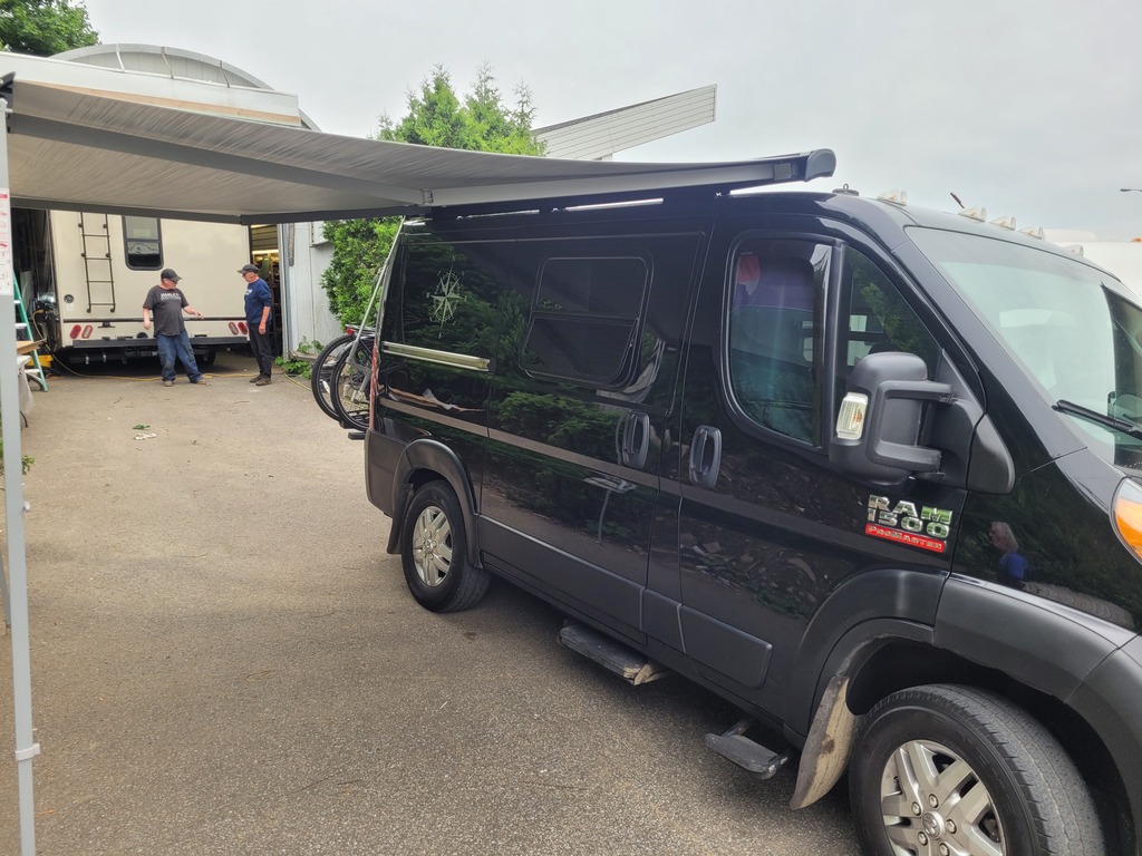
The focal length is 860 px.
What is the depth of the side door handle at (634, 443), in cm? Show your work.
Endpoints: (636, 411), (631, 467)
Real size: about 21.3 cm
Apparent size = sqrt((636 - 631)^2 + (467 - 411)^2) = 56 px
Depth = focal length * real size / apparent size = 860 * 21.3 / 56 = 327.1 cm
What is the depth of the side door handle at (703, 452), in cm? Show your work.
Endpoints: (707, 425), (702, 486)
Real size: about 21.1 cm
Apparent size = sqrt((707 - 702)^2 + (486 - 425)^2) = 61 px
Depth = focal length * real size / apparent size = 860 * 21.1 / 61 = 297.5 cm
